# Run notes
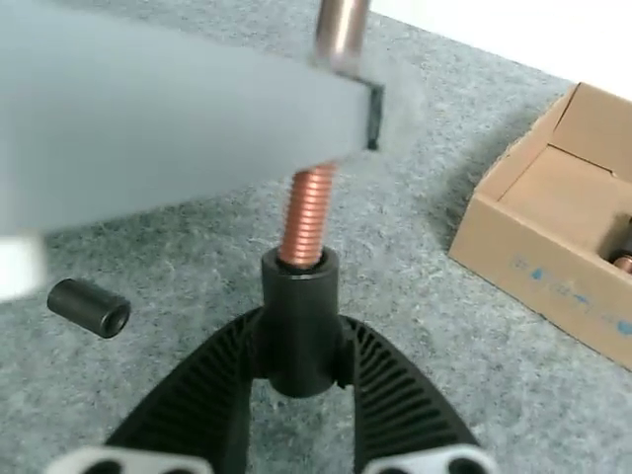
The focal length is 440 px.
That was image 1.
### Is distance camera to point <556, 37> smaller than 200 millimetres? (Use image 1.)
no

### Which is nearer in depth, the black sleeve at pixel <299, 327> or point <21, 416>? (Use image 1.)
black sleeve at pixel <299, 327>

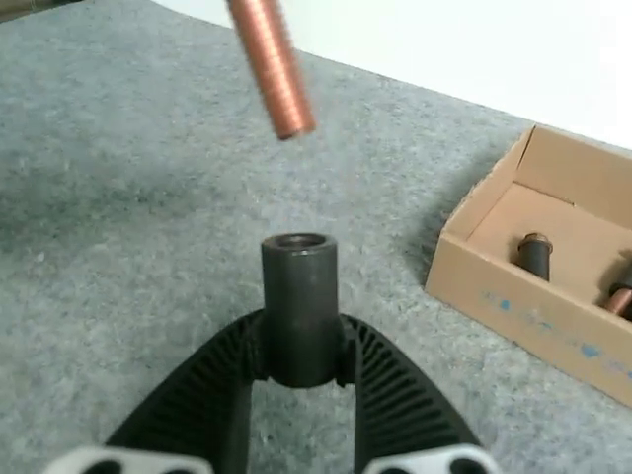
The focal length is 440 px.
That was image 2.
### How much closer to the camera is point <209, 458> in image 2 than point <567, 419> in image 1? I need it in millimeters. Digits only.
122

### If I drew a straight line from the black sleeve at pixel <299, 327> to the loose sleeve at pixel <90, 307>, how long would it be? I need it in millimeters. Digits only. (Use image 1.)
150

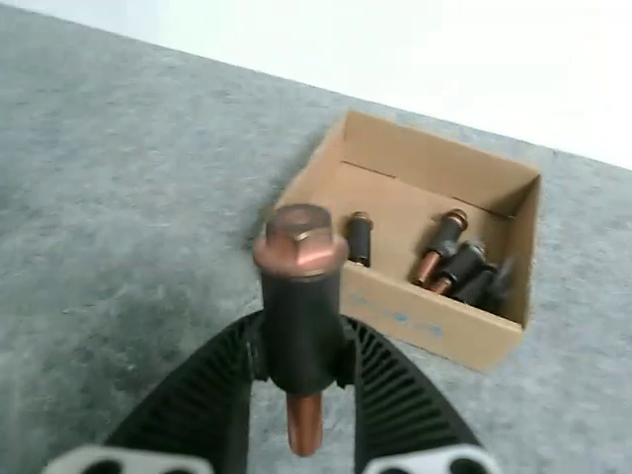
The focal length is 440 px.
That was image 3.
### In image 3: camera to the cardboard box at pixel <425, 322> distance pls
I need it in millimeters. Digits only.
250

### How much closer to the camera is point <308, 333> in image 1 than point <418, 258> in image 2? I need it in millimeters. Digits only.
203

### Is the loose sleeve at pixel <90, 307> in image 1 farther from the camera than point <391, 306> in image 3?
no

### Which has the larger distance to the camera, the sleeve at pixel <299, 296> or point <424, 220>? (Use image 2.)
point <424, 220>

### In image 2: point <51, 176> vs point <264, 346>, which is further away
point <51, 176>

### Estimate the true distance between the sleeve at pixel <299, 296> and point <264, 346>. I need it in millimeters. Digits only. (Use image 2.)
18

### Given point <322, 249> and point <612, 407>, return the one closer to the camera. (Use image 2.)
point <322, 249>

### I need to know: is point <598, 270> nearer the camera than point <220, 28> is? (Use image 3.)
yes

